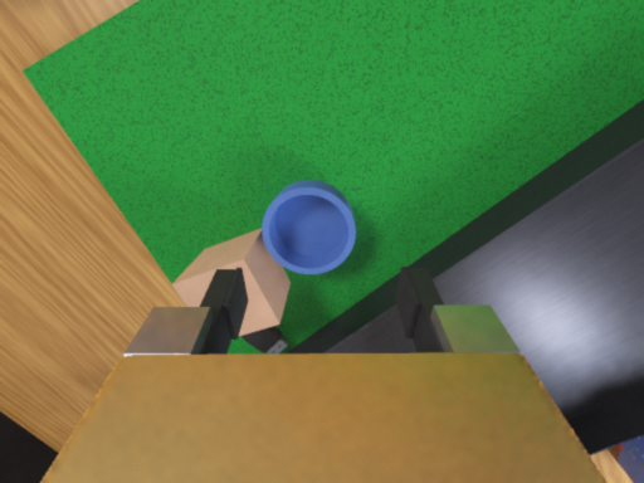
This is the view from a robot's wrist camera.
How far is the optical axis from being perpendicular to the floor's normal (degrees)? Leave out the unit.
66
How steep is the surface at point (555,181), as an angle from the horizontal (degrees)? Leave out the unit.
90
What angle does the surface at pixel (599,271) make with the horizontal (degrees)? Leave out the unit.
0
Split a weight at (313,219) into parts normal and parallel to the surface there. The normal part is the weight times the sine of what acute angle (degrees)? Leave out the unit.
90
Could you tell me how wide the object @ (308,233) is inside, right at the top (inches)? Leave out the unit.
2
